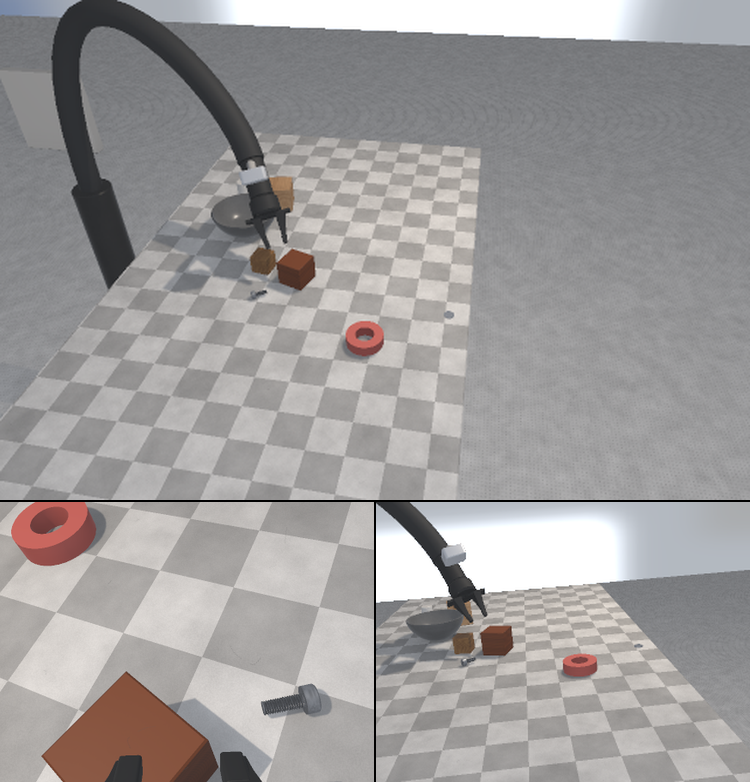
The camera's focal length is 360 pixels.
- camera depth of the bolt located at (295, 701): 190 millimetres
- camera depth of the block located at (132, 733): 154 millimetres
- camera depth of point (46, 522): 306 millimetres
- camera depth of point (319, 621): 225 millimetres
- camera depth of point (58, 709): 222 millimetres
